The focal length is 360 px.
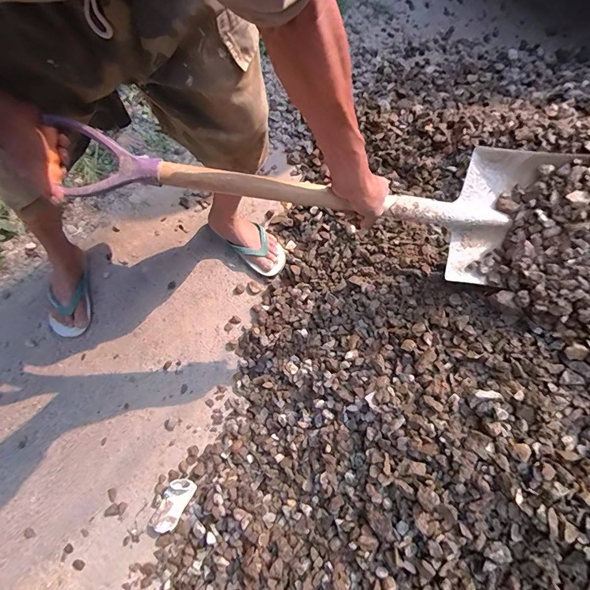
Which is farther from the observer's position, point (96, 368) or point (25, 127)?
point (96, 368)

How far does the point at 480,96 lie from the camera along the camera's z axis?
3.269ft

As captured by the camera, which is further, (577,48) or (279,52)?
(577,48)

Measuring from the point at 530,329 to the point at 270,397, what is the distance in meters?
0.568

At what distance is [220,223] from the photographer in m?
1.036

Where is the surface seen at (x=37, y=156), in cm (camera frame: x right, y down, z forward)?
(-36.6, -19.7, 50.9)

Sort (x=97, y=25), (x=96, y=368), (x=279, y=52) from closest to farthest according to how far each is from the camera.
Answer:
(x=279, y=52), (x=97, y=25), (x=96, y=368)

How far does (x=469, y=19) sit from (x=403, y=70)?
38.4cm

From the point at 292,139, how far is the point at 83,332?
0.842 meters

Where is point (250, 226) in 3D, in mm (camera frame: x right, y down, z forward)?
(-127, -194, 1015)

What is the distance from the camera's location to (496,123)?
81.2cm

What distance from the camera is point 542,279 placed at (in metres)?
0.592

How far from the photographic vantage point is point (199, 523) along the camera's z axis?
82.5 cm

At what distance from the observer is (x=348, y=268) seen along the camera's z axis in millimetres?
895

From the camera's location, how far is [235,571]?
29.43 inches

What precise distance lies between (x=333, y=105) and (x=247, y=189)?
190 millimetres

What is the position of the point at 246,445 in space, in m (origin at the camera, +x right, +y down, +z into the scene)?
(-0.118, 0.362, 0.866)

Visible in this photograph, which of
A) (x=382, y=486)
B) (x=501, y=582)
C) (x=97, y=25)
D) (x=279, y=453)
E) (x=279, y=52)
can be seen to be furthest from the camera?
(x=279, y=453)

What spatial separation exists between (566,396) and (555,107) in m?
0.695

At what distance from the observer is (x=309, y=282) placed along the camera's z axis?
0.947 m

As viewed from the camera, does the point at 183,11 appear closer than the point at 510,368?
Yes

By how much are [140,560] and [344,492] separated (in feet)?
1.696

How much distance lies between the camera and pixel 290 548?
2.349ft
